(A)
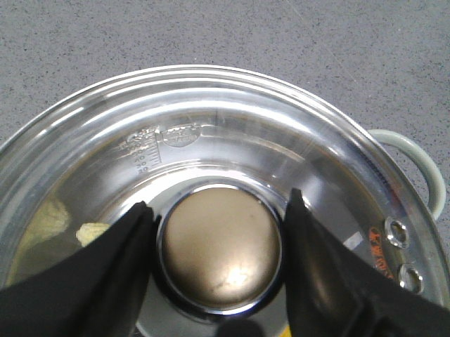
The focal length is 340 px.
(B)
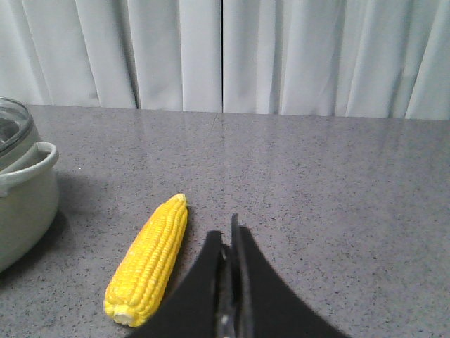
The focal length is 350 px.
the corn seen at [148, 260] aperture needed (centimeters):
4.9
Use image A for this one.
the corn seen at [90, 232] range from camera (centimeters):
21.8
